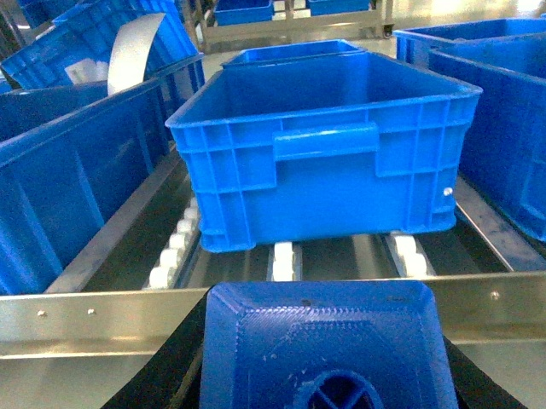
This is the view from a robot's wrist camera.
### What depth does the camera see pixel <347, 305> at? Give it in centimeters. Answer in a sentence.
Pixel <347, 305> appears at a camera distance of 6.4 centimeters.

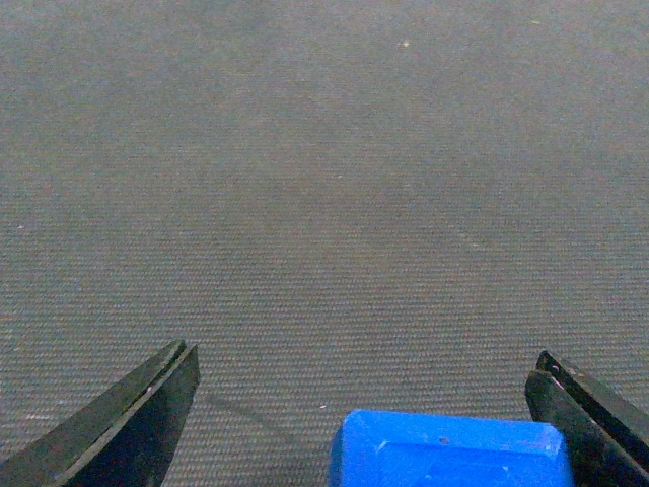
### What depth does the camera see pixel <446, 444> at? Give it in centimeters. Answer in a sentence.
Pixel <446, 444> appears at a camera distance of 6.8 centimeters.

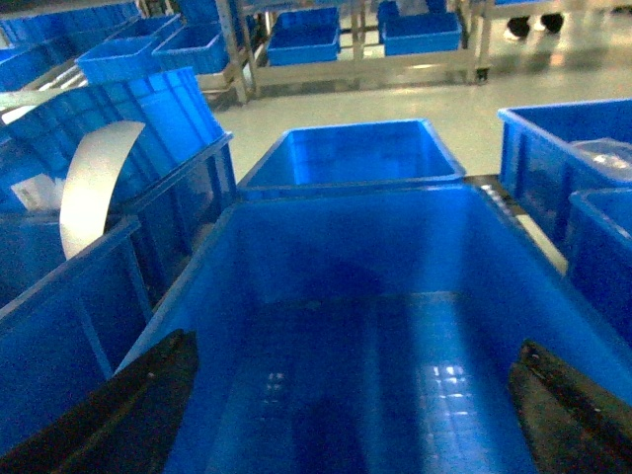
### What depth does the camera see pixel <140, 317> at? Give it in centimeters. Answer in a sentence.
Pixel <140, 317> appears at a camera distance of 54.2 centimeters.

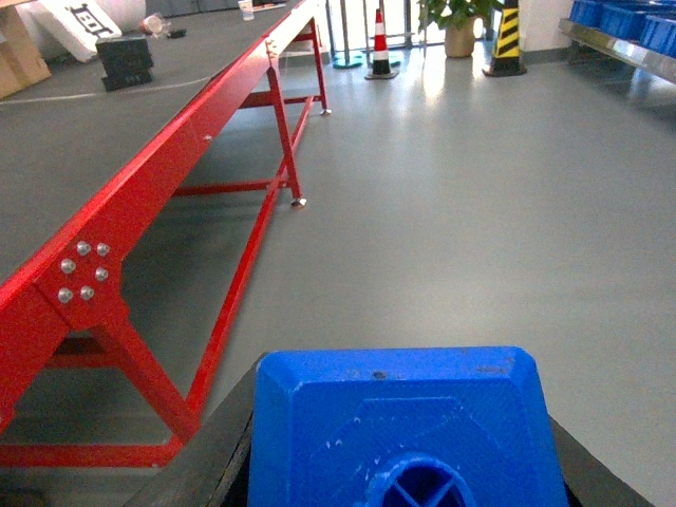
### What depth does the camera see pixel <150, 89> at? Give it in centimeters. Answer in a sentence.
Pixel <150, 89> appears at a camera distance of 120.4 centimeters.

